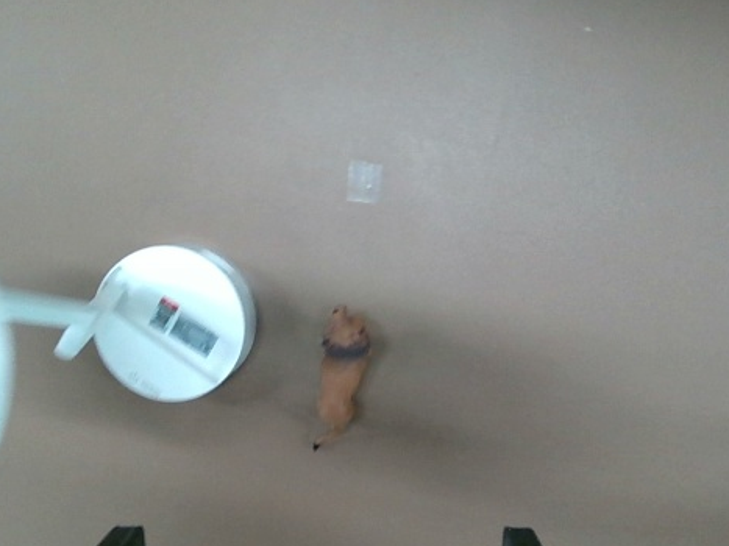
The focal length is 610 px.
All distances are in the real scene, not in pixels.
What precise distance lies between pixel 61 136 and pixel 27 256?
10.1 cm

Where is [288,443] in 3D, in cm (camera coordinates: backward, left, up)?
(-48.6, 6.2, -14.0)

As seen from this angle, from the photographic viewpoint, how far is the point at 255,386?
0.484 m

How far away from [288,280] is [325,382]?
0.305ft

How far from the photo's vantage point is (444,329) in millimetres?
469

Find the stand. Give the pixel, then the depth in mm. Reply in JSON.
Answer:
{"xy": [174, 320], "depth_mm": 459}

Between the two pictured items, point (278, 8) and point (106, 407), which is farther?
point (106, 407)

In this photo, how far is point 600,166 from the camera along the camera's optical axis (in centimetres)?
44.9

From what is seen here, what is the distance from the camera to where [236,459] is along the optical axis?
49.1cm

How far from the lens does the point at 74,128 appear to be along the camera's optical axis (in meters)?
0.476

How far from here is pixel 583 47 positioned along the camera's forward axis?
0.443m

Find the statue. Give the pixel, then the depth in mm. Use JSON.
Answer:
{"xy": [341, 379], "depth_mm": 421}

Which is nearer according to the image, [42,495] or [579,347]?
[579,347]

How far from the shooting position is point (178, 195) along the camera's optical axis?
18.68 inches

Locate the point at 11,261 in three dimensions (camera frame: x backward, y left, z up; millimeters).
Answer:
(-489, 286, 9)

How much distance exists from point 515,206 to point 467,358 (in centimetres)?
12.1

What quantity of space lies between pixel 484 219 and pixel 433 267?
53 millimetres

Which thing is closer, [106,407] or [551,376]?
[551,376]

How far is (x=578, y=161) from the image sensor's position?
1.476 feet
